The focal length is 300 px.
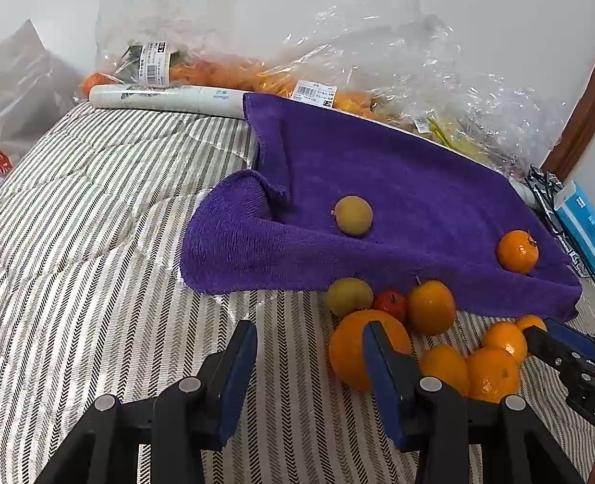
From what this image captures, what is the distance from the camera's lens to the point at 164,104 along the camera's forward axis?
0.287 metres

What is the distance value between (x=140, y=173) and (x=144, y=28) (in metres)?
0.184

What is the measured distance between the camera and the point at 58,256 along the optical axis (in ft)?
0.475

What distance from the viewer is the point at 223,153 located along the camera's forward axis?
0.260 m

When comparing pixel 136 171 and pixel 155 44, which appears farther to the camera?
pixel 155 44

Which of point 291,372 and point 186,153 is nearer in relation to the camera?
point 291,372

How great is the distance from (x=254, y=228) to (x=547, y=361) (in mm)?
205

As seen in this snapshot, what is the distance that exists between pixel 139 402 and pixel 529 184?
53.8cm

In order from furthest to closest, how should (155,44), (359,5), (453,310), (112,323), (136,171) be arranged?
(359,5) → (155,44) → (136,171) → (453,310) → (112,323)

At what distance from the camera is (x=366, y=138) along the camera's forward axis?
30.7 cm

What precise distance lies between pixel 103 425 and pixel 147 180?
0.643 ft

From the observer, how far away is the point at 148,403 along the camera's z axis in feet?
0.229

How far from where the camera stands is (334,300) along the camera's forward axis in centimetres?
15.8

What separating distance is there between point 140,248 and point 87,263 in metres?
0.038

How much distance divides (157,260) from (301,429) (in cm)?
12.4

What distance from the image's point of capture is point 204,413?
67mm

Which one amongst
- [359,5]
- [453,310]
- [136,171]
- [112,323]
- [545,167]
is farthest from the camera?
[545,167]

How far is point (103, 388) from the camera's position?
4.12 inches

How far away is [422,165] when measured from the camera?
32.4 centimetres

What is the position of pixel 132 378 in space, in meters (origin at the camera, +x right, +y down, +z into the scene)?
(-0.079, 0.064, 0.113)

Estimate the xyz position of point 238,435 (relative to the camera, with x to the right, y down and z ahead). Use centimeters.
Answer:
(-2.7, 8.5, 10.9)

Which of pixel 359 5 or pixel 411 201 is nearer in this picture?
pixel 411 201

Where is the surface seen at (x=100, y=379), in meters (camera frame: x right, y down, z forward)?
(-0.096, 0.065, 0.107)
